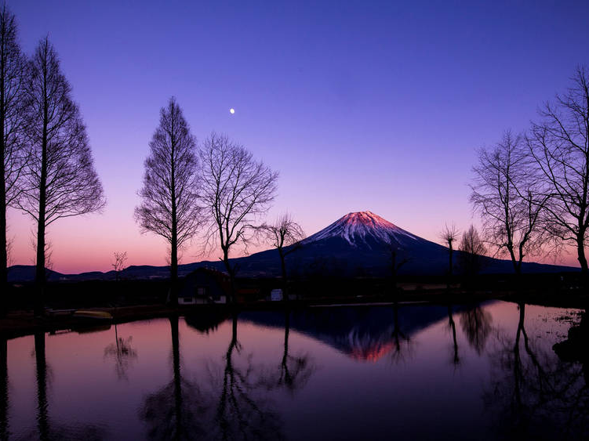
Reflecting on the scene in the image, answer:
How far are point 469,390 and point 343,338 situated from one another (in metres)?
9.70

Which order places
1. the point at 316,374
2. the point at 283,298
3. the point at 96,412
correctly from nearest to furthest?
the point at 96,412
the point at 316,374
the point at 283,298

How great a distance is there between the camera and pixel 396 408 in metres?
8.60

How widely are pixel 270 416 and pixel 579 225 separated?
20762 millimetres

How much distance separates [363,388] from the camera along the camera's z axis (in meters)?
10.4

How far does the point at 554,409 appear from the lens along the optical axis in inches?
316

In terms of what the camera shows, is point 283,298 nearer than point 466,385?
No

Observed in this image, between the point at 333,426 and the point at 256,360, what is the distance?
6.89 metres

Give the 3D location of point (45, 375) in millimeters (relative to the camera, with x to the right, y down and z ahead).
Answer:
(-7194, 4500, 12639)

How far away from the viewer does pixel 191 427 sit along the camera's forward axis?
7810 mm

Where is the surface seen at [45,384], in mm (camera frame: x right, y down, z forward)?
(-6580, 4379, 11596)

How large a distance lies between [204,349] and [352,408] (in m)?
9.18

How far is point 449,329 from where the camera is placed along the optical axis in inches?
844

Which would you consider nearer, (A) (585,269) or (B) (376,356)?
(B) (376,356)

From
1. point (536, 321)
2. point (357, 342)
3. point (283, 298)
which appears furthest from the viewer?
point (283, 298)

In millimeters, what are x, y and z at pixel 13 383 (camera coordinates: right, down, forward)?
(-7531, 4395, 11798)

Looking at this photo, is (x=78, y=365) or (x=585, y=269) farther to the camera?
(x=585, y=269)

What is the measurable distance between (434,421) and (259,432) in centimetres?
322

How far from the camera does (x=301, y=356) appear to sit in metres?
14.9

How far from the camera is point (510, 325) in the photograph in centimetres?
2177

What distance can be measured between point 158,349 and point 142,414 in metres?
8.56

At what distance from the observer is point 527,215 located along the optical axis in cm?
2615

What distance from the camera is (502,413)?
7.91 metres
